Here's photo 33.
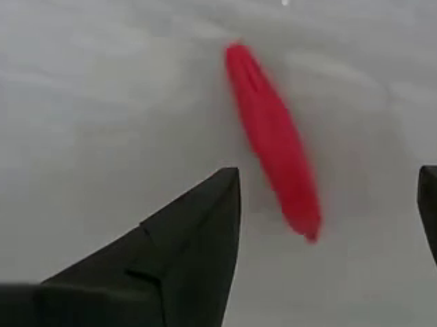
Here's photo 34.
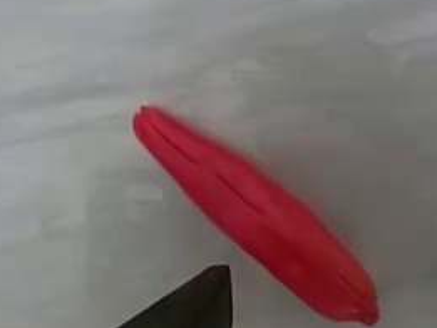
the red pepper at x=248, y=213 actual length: 6 centimetres
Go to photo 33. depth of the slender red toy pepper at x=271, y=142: 13 centimetres
